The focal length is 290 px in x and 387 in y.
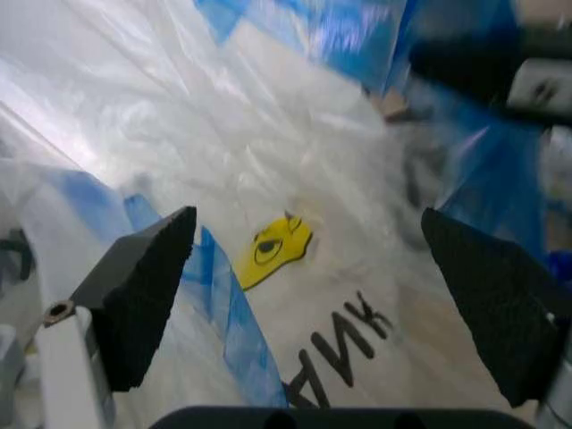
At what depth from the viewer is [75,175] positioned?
216 mm

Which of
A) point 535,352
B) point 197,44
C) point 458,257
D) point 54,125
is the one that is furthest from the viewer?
point 197,44

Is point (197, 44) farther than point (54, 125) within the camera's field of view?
Yes

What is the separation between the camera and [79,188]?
219mm

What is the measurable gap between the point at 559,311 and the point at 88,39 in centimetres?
30.6

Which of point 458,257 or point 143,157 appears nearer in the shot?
point 458,257

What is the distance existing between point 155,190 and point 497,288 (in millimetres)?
229

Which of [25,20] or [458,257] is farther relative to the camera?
[25,20]

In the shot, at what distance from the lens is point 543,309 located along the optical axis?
68 millimetres

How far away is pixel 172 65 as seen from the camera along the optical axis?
281 millimetres

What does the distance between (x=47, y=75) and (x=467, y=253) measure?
0.283m

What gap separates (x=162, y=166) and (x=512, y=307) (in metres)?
0.236

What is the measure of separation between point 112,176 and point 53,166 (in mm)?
40

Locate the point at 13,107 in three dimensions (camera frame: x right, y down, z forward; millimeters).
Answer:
(-185, -55, 195)

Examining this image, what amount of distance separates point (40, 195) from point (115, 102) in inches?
3.18

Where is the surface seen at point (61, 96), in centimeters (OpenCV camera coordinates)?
(-16.7, -6.7, 21.4)

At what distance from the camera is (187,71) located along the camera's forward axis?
0.951 ft

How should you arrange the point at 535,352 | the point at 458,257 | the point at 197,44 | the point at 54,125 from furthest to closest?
the point at 197,44
the point at 54,125
the point at 458,257
the point at 535,352

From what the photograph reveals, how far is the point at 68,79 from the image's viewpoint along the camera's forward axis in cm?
22.7

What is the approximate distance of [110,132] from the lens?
0.225 metres

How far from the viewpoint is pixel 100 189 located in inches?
8.73

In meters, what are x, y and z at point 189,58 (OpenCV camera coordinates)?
(-0.095, -0.119, 0.290)

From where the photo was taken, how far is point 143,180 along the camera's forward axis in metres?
0.231
